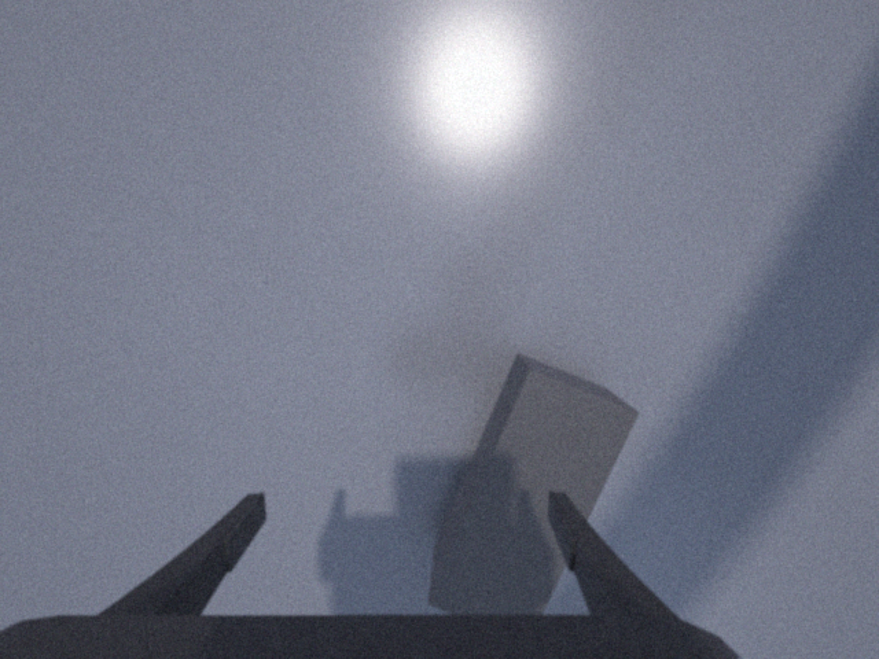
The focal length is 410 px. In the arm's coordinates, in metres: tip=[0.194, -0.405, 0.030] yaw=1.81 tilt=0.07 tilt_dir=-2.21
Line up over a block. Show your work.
Block: pixel (512, 486)
Where the gripper would land: (430, 406)
Error right in the image ~ 0.033 m
Error up in the image ~ -0.020 m
Image right, in the arm's axes = (cos(yaw), sin(yaw)) = (cos(1.81), sin(1.81)) = (-0.237, 0.972)
Image up, in the arm's axes = (-sin(yaw), cos(yaw)) = (-0.972, -0.237)
Move = error right * image right + error up * image up = 0.033 * (-0.237, 0.972) + (-0.020) * (-0.972, -0.237) = (0.012, 0.037) m
New position = tip + move = (0.194, -0.405) + (0.012, 0.037) = (0.206, -0.368) m
Length of the move = sqrt(0.012**2 + 0.037**2) = 0.039 m
Lined up already (within 0.02 m)? 0.039 >= 0.02, so no
